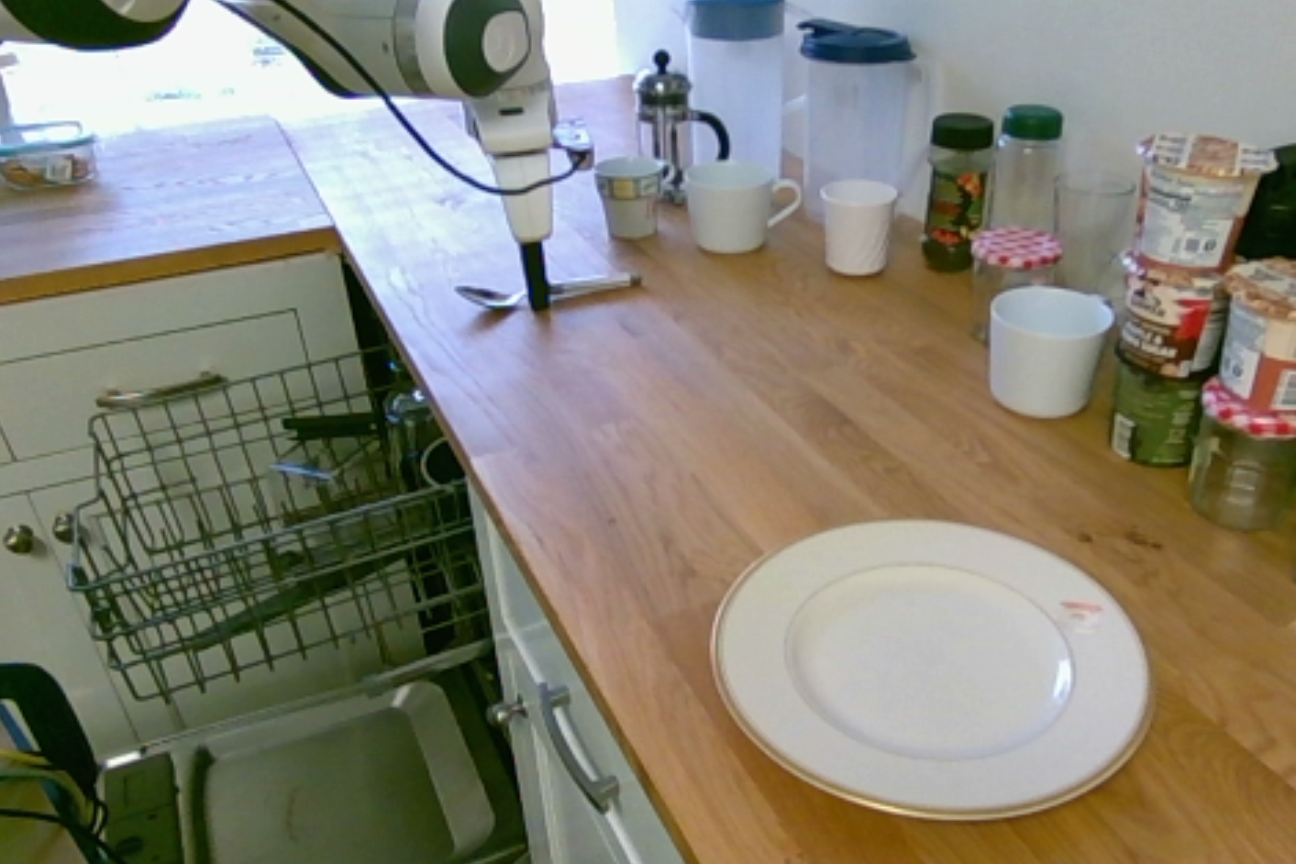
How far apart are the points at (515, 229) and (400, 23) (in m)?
0.192
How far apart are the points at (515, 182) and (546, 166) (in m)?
0.031
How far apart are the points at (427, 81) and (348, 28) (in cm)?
7.5
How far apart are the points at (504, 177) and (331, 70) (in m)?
0.159
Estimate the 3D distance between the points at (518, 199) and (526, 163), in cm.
3.2
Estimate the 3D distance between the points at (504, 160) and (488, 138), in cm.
2.3
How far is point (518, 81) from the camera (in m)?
0.947
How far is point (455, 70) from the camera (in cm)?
85.0
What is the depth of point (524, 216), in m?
0.956
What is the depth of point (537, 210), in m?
0.957
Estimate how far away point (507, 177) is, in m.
0.940
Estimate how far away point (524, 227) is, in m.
0.960
